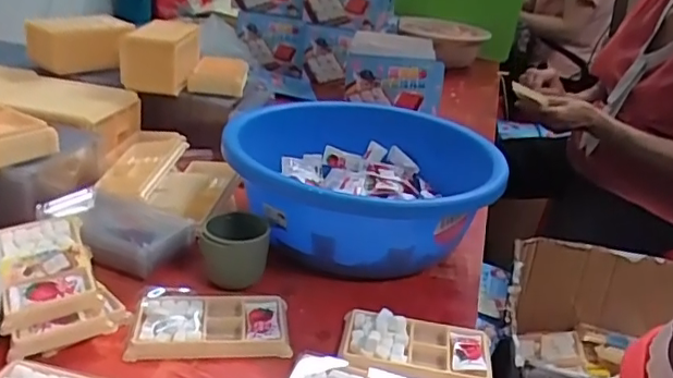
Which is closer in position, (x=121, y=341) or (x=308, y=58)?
(x=121, y=341)

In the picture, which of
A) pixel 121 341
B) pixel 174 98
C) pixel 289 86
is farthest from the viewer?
pixel 289 86

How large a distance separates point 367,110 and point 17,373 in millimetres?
527

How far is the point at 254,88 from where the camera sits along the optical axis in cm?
101.1

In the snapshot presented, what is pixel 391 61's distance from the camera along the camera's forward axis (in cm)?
107.2

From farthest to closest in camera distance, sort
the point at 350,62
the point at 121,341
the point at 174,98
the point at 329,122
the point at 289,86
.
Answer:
the point at 289,86 → the point at 350,62 → the point at 174,98 → the point at 329,122 → the point at 121,341

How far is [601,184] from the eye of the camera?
119.4cm

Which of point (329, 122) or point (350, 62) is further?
point (350, 62)

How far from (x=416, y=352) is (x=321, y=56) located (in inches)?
35.03

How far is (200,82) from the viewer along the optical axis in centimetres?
93.5

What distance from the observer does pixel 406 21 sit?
1462mm

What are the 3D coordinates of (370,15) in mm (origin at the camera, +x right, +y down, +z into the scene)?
(74, -373, 1314)

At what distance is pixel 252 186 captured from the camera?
2.076 ft

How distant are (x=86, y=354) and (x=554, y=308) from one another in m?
0.83

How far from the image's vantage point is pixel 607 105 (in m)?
1.25

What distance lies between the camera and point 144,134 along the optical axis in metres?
0.88

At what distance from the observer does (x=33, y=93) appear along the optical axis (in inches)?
35.82

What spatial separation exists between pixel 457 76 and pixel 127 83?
0.99 metres

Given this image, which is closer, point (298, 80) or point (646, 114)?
point (646, 114)

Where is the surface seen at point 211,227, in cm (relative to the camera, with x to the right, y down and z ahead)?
(-12.0, 3.7, 59.9)

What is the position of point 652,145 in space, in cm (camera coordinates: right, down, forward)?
(61.1, -8.4, 116.3)

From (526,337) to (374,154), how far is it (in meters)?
0.45

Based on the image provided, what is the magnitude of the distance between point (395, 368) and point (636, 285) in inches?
27.88
